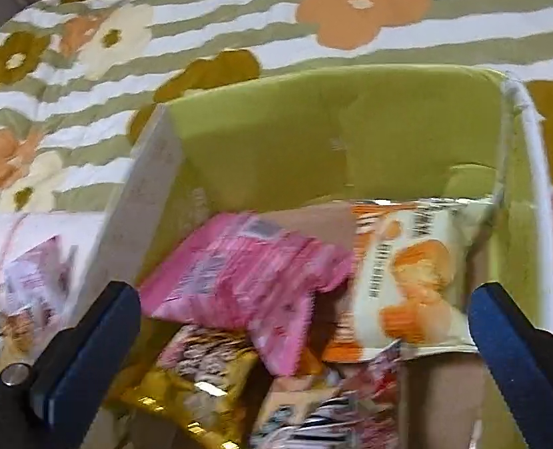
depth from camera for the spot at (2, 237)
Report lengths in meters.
0.447m.
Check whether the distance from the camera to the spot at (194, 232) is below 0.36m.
Yes.
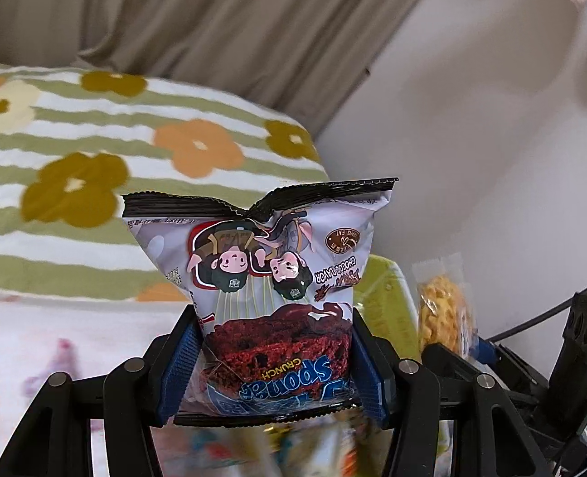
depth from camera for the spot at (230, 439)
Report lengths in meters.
0.190m.
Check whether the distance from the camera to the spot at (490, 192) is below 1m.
Yes.
